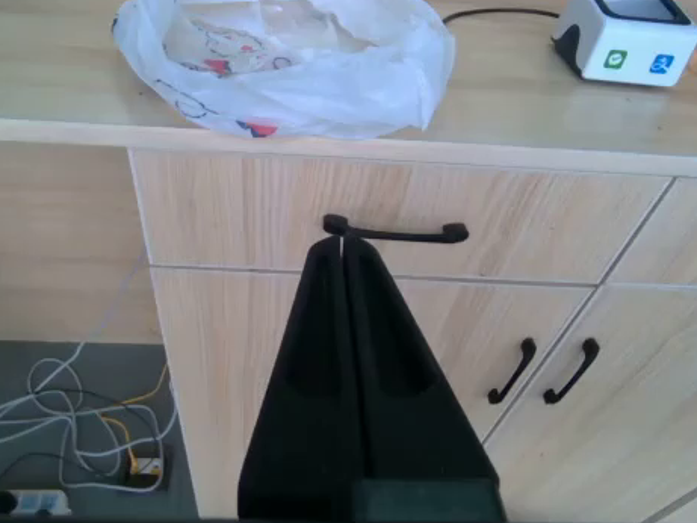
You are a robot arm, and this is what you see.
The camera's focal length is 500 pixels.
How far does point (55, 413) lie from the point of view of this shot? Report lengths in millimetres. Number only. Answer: 1082
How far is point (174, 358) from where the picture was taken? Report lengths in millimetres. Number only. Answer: 544
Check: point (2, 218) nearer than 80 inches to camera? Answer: Yes
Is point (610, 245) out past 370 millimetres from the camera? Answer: Yes
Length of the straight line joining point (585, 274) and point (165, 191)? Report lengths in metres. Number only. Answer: 0.401
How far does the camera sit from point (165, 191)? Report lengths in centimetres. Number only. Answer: 39.2
